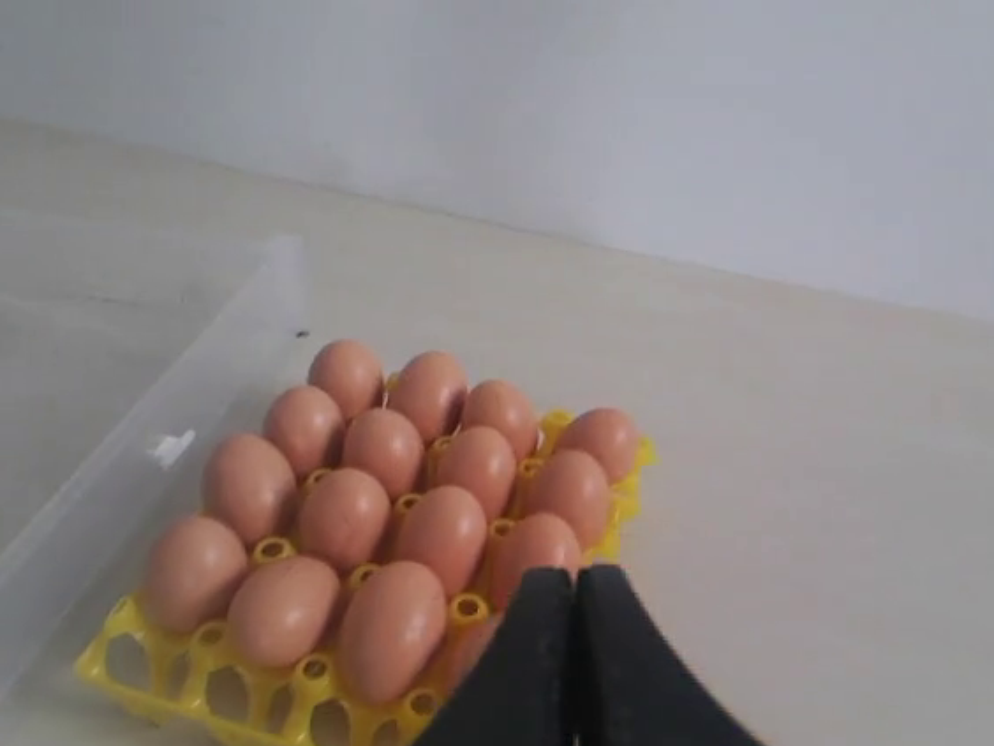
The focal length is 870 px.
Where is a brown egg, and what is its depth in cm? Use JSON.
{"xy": [393, 625], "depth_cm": 35.4}
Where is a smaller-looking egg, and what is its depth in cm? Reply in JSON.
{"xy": [476, 462], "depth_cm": 42.8}
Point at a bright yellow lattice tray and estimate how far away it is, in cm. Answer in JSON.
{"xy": [284, 701], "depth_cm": 36.6}
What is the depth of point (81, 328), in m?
0.590
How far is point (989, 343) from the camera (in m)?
0.688
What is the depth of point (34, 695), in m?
0.385
